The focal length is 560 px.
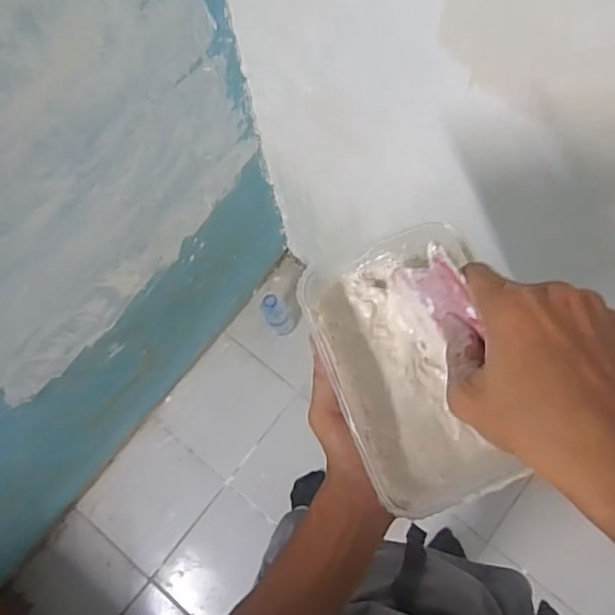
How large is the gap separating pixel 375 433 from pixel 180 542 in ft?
4.29

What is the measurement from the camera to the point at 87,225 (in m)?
0.78

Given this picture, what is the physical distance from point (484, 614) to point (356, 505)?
0.25 m

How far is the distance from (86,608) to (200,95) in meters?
1.28

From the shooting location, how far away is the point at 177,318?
1.29m

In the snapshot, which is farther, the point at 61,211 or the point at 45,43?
the point at 61,211

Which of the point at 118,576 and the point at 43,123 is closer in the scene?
the point at 43,123

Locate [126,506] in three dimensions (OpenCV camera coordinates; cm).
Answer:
(-48.7, 53.7, 150.7)

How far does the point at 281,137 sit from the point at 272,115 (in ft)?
0.24

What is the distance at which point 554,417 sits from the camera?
0.24 metres

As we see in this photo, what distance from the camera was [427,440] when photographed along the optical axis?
384 millimetres

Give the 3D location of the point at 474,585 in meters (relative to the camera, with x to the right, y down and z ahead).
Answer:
(0.171, 0.285, 0.573)

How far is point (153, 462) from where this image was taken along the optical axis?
153.6cm

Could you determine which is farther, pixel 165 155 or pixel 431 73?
pixel 165 155

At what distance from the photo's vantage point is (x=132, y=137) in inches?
29.23

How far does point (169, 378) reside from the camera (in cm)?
151.4

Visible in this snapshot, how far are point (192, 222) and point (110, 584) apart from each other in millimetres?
1014

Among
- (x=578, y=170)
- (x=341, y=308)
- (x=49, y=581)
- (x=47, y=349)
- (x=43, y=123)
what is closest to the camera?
(x=341, y=308)

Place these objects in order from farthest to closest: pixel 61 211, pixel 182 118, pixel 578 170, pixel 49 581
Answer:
pixel 49 581
pixel 182 118
pixel 61 211
pixel 578 170

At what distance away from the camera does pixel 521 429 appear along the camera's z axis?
0.25m

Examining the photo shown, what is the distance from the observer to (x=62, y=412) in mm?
1093

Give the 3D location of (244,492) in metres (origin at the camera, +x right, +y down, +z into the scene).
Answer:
(-0.173, 0.511, 1.540)

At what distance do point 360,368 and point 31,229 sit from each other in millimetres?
510
